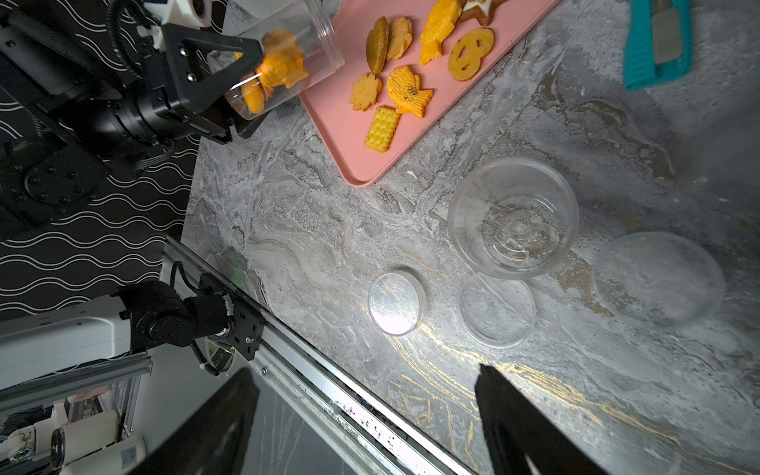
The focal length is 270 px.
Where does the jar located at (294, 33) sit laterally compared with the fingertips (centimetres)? Left: 7.7 centimetres.
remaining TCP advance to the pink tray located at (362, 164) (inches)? 10.9 inches.
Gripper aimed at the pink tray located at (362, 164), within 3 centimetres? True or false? True.
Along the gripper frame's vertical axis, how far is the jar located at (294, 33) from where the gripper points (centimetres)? Up: 13.5 centimetres.
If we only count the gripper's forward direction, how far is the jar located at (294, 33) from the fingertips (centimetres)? 25.8 centimetres.
